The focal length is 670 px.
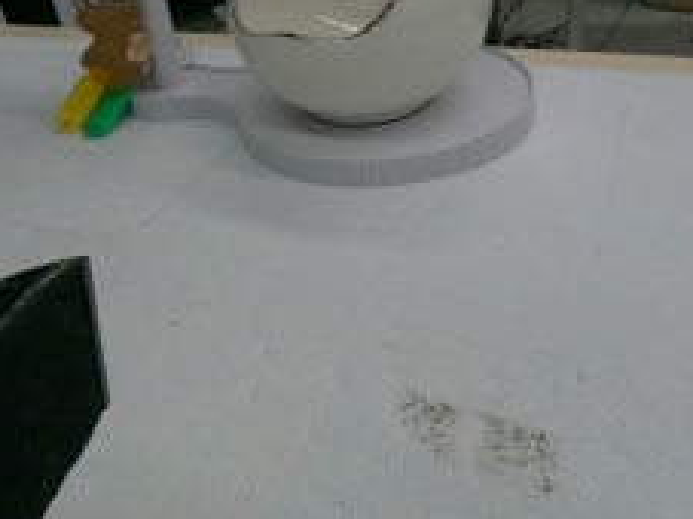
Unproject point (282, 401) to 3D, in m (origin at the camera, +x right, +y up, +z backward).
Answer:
(-0.021, -0.047, -0.221)

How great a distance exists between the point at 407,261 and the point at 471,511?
115 millimetres

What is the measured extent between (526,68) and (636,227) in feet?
0.484

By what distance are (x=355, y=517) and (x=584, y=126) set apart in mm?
252

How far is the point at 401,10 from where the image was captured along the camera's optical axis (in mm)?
287

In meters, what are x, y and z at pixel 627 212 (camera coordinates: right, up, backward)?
(0.121, 0.020, -0.286)

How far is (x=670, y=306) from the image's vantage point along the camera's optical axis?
23.7 cm

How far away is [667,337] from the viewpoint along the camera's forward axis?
0.741ft

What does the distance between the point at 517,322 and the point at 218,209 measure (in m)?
0.156

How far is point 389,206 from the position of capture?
1.017ft

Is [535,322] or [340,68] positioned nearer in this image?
[535,322]

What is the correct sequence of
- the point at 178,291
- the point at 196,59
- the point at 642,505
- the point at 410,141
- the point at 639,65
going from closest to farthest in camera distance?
the point at 642,505 < the point at 178,291 < the point at 410,141 < the point at 639,65 < the point at 196,59

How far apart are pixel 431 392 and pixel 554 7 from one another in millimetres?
2449

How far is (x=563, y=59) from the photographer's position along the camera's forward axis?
1.554 ft

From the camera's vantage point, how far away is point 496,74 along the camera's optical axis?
1.252ft

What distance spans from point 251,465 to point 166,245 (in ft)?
0.437

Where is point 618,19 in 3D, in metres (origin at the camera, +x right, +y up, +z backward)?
(0.918, 0.810, -2.230)

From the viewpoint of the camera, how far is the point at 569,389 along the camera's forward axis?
0.213 m

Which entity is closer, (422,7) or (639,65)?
(422,7)

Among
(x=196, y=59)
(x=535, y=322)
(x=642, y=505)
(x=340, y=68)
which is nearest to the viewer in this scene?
(x=642, y=505)

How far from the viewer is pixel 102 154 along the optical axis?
1.265ft

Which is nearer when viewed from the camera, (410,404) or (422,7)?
(410,404)

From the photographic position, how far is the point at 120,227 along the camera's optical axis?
318 mm
